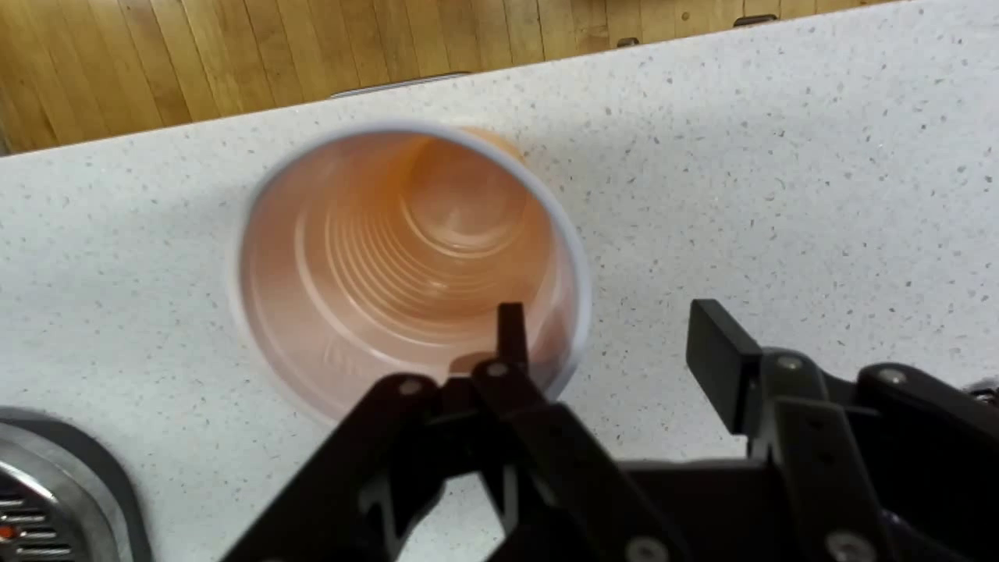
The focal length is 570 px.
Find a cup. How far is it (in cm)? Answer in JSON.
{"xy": [581, 288], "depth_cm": 13.7}
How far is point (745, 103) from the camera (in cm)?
23.2
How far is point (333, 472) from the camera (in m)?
0.092
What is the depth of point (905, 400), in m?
0.110
